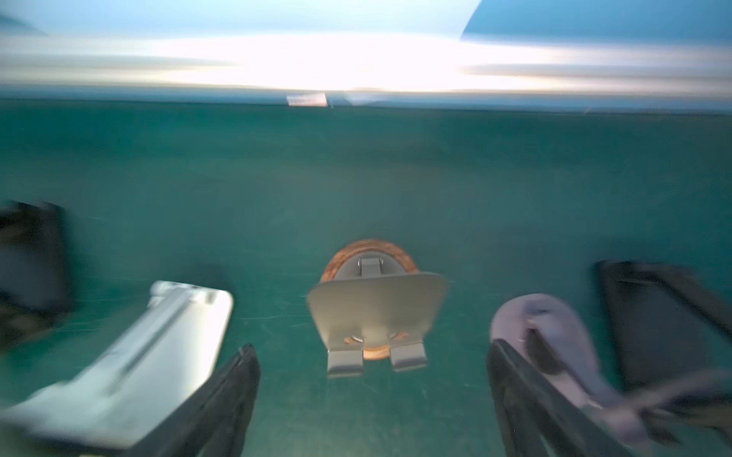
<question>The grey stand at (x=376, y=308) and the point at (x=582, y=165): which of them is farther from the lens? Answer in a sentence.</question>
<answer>The point at (x=582, y=165) is further away.</answer>
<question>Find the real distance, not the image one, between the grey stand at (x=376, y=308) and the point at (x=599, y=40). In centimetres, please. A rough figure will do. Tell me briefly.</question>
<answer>Around 30 cm.</answer>
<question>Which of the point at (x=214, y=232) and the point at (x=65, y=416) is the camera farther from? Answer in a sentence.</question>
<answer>The point at (x=214, y=232) is further.</answer>
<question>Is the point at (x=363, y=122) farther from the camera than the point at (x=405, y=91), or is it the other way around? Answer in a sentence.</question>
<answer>The point at (x=363, y=122) is further away.</answer>
